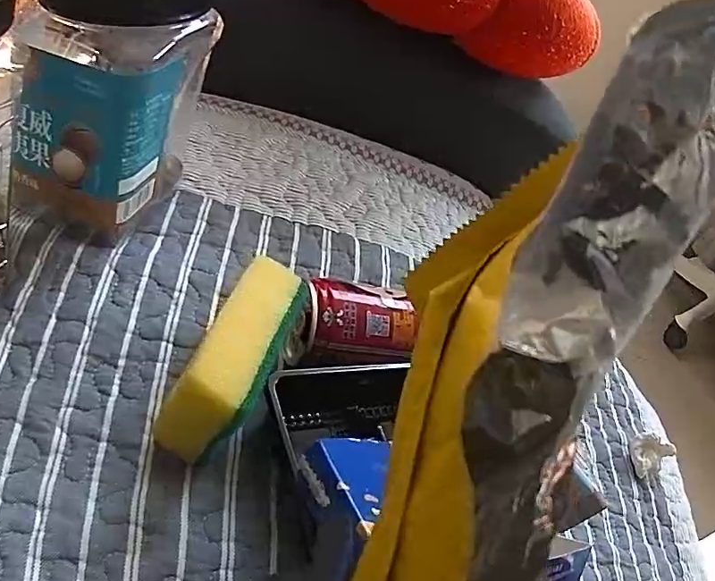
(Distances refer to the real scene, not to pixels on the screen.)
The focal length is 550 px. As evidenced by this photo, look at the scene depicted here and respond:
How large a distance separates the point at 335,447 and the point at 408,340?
0.328ft

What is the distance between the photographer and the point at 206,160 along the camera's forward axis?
38.9 cm

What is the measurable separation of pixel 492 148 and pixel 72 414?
432 millimetres

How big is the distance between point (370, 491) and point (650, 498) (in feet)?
0.934

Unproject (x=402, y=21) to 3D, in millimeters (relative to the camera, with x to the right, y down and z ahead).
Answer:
(36, -235, 437)

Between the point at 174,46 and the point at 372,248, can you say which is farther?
the point at 372,248

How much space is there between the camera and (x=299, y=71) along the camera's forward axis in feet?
1.514

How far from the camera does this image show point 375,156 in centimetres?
48.7

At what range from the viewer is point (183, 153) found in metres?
0.339

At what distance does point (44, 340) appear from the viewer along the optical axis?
0.247 metres

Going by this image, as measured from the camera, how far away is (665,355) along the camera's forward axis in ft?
3.727

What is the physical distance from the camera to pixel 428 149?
0.511m

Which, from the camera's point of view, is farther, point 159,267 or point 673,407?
point 673,407

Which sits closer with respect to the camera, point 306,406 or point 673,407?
point 306,406

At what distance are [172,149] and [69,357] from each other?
137 mm

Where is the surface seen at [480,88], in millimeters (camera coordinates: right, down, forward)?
(111, -193, 484)

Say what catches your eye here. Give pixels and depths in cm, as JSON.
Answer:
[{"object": "yellow snack bag", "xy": [450, 469], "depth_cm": 6.1}]

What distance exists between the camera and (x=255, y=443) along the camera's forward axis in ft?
0.856
